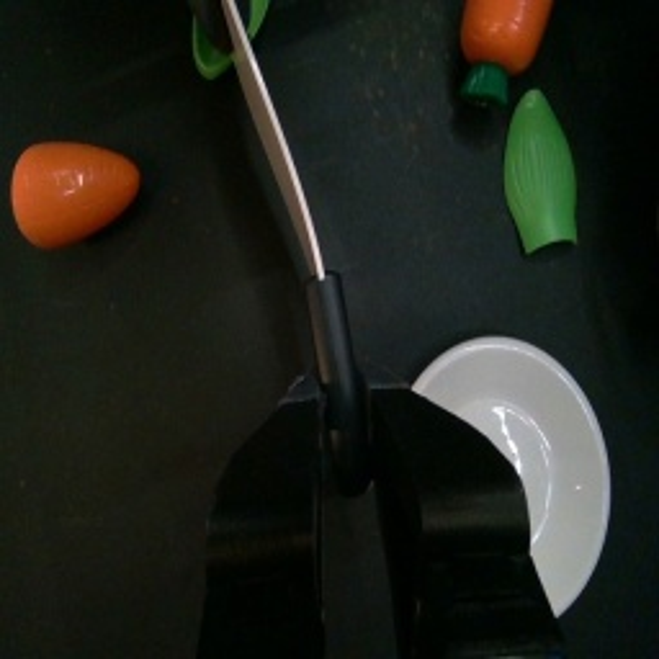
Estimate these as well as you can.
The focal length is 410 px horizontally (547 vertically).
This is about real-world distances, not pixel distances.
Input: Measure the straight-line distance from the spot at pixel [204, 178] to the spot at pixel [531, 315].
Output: 175 millimeters
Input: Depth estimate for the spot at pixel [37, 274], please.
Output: 209 millimeters
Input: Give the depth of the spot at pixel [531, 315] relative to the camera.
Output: 200 millimeters
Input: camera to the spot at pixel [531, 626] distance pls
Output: 63 millimeters
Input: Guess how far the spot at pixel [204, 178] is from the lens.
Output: 211 millimeters
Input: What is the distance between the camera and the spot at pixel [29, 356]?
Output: 206 millimeters
